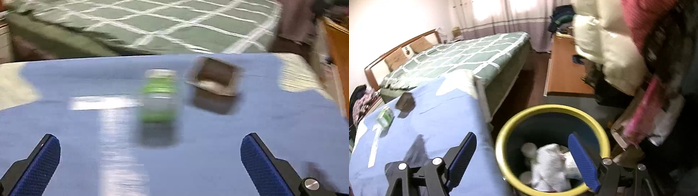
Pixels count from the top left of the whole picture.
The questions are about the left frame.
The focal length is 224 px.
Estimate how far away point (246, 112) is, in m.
0.290
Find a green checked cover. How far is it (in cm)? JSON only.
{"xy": [150, 15], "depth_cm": 129.7}
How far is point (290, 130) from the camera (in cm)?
25.3
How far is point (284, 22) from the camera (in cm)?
241.6
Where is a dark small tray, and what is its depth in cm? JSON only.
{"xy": [215, 81], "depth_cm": 33.8}
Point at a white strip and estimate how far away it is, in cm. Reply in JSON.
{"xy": [102, 104], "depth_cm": 31.5}
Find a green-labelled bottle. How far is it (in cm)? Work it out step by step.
Pixel: (158, 100)
Endpoints: (142, 95), (175, 95)
Size in pixels = 175 - 142 = 33 px
Actual size ≈ 3.9 cm
Distance = focal length * actual size / size in pixels = 224 * 3.9 / 33 = 26.5 cm
